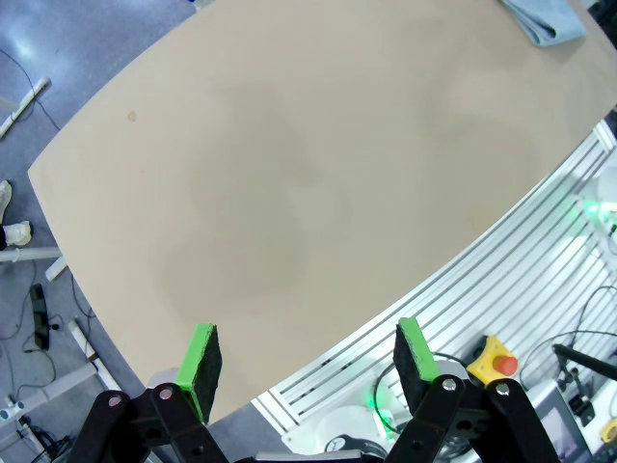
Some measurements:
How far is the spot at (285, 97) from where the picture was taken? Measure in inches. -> Approximately 20.0 inches.
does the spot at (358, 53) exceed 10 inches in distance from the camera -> Yes.
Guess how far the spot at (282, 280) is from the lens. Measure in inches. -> Approximately 20.0 inches.
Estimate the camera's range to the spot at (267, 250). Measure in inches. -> Approximately 20.1 inches.
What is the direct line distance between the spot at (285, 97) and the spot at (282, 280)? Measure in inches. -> Approximately 10.9 inches.
